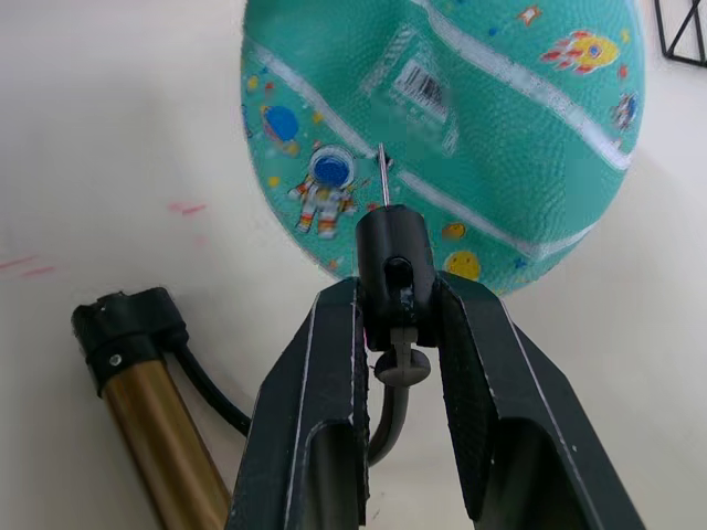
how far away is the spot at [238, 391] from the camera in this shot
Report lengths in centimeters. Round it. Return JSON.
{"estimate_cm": 21}
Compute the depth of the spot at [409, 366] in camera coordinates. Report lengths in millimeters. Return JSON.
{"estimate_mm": 98}
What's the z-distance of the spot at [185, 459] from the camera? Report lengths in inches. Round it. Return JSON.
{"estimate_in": 7}
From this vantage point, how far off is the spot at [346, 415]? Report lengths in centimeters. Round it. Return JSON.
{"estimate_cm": 6}
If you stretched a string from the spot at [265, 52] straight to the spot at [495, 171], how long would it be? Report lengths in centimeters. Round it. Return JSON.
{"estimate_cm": 11}
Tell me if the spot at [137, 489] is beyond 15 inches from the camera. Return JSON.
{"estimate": false}
